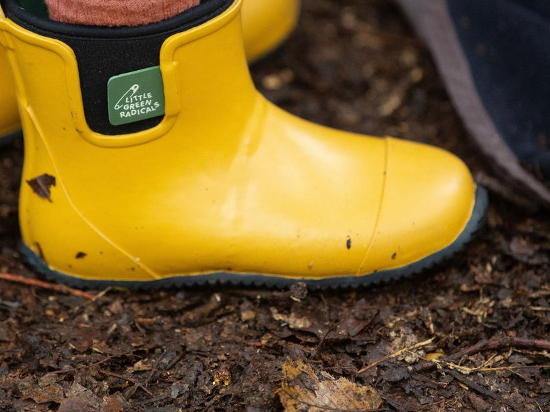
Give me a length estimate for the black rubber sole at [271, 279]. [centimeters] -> about 19.5 cm
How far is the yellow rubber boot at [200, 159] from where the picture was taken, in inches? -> about 20.0 in
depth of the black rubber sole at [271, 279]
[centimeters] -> about 51.4 cm
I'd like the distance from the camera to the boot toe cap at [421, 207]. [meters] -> about 0.512 m
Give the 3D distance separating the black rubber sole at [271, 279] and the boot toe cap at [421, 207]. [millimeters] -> about 73 mm
